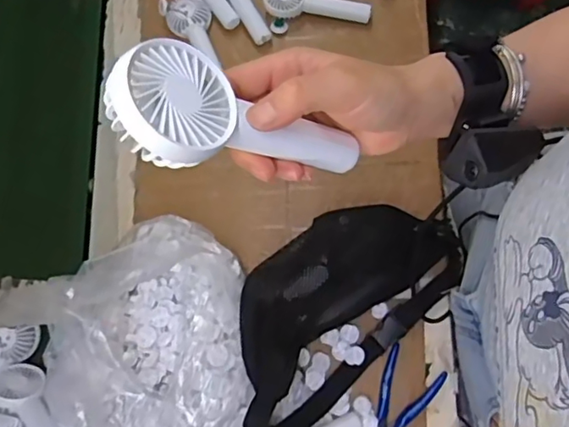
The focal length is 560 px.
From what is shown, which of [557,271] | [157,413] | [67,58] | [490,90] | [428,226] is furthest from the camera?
[67,58]

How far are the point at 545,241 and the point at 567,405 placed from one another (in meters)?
0.074

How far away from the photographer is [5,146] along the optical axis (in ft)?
2.631

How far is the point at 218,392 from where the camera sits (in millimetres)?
599

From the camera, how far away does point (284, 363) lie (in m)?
0.612

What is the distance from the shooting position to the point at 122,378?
1.841 ft

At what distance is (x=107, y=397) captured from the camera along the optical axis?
0.570 meters

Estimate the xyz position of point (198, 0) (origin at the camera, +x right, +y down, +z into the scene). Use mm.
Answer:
(-113, -284, 736)

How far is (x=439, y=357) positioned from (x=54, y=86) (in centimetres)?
62.0

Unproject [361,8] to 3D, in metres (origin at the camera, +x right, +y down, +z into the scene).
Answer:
(0.103, -0.271, 0.715)

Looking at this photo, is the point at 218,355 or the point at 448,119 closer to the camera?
the point at 448,119

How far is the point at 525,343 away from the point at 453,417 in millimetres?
424

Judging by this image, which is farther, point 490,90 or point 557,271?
point 490,90

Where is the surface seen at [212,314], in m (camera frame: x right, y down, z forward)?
(-0.075, 0.106, 0.620)

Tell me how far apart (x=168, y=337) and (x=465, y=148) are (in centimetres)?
42.4

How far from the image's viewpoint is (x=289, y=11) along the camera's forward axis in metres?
0.723

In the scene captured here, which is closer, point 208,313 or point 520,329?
point 520,329

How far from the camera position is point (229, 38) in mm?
748

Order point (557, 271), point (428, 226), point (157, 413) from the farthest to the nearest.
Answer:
point (428, 226) > point (157, 413) > point (557, 271)

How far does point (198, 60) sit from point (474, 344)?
0.373 meters

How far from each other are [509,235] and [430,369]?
0.412 metres

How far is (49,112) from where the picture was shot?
0.784 meters

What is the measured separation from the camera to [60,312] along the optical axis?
54.6 centimetres
